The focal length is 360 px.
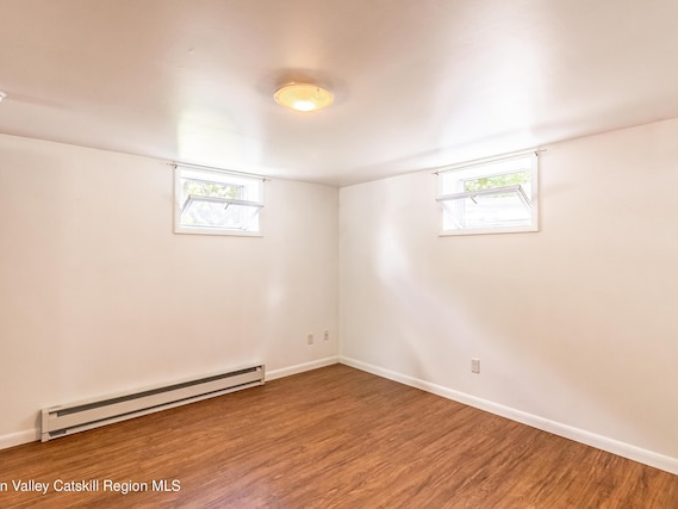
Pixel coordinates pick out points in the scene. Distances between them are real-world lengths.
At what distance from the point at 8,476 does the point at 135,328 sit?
1.21 m

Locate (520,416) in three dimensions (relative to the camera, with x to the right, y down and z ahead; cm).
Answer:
(152, 136, 298)

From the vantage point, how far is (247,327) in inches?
152

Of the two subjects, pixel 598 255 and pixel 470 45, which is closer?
pixel 470 45

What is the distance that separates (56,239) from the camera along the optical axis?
9.12ft

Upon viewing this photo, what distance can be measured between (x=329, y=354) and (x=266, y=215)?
1957 mm

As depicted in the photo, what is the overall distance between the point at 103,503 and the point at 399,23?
2802 millimetres

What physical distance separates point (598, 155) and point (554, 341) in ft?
4.72

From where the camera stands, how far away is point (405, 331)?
12.8ft

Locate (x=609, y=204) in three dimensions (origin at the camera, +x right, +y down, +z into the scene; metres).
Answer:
(1.94, -0.36, 2.55)

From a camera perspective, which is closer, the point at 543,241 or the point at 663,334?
the point at 663,334

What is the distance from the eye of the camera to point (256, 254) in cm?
396

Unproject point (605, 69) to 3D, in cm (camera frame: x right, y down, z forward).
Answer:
(128, -89, 171)

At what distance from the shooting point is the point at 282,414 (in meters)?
3.12

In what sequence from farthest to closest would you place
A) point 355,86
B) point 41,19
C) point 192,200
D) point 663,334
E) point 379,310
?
1. point 379,310
2. point 192,200
3. point 663,334
4. point 355,86
5. point 41,19

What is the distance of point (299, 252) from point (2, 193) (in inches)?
105

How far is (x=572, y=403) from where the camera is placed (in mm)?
2705

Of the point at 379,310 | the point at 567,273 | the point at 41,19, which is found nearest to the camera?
the point at 41,19

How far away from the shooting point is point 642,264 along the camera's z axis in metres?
2.41

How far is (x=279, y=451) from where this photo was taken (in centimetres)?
252

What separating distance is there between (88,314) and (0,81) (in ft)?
5.89

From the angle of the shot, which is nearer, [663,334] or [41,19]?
[41,19]

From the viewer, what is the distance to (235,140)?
273 centimetres
